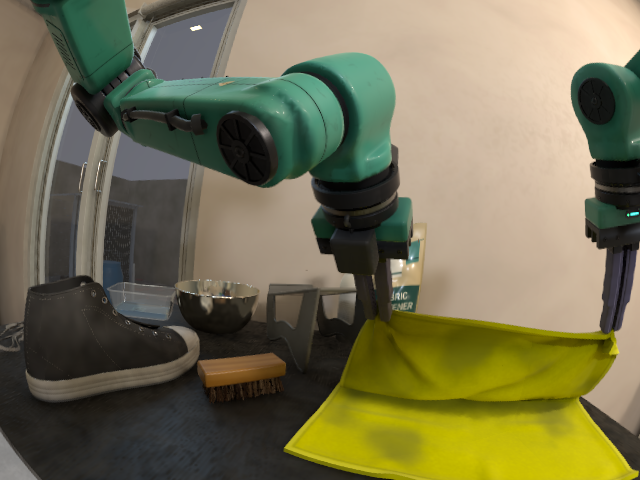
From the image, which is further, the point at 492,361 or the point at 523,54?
the point at 523,54

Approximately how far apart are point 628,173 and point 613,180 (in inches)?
0.65

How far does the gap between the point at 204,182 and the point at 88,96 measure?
1.847 ft

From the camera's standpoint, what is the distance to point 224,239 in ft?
2.44

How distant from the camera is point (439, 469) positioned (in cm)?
18.5

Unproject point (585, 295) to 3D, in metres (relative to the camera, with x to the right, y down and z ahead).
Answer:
(0.804, 0.168, 0.570)

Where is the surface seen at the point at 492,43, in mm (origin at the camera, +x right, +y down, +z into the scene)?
(560, -638, 634)

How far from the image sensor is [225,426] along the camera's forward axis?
0.24 metres

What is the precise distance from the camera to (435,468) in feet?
0.62

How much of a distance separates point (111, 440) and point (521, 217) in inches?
35.51

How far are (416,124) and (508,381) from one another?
634 millimetres

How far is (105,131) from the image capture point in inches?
9.67

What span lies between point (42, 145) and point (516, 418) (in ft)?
7.12

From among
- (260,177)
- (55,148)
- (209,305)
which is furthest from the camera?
(55,148)

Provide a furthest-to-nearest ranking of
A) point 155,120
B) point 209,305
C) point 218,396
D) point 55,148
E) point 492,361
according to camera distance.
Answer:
point 55,148, point 209,305, point 218,396, point 492,361, point 155,120

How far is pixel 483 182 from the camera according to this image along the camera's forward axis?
63.9 centimetres

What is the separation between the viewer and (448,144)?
657mm

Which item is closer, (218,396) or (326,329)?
(218,396)

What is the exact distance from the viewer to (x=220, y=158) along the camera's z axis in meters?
0.15

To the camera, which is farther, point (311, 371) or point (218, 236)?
point (218, 236)

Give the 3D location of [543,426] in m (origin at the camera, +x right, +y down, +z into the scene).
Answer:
(0.274, 0.229, 0.212)

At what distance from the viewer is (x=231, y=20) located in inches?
33.91

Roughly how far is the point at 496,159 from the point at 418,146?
0.23 meters
